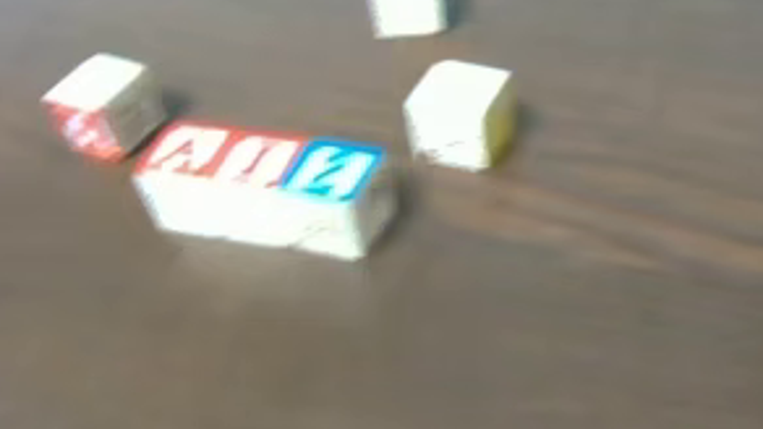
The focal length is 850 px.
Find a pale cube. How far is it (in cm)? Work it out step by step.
Location: (458, 105)
Opposite edges: (405, 106), (513, 124)
Size in pixels = √((513 − 405)² + (124 − 106)²) = 109 px
Real size ≈ 4.5 cm
Distance = focal length × real size ÷ size in pixels = 850 × 4.5 ÷ 109 = 35.1 cm
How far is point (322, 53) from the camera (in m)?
0.413
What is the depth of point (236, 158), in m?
0.319
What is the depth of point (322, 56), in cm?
41.2
